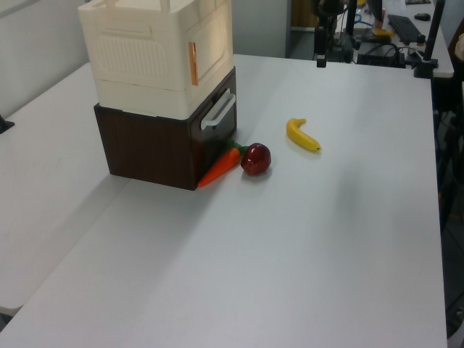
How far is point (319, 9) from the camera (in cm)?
96.9
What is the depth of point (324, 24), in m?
0.986
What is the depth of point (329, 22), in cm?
99.0
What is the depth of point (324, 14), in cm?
97.1
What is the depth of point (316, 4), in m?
0.968
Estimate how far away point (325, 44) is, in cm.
98.0
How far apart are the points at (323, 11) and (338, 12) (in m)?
0.033
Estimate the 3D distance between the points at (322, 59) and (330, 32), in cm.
6.1
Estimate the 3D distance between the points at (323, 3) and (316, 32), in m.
0.061
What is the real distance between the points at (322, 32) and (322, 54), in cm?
6.0
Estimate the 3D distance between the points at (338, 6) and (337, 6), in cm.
0.4
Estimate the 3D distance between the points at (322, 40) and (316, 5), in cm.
7.6
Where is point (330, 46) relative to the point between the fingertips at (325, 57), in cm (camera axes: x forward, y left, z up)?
2.0, -1.9, 3.4
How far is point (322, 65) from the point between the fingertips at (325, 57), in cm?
5.4
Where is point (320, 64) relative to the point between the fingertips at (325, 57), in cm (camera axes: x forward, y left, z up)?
-4.3, 1.9, -2.8
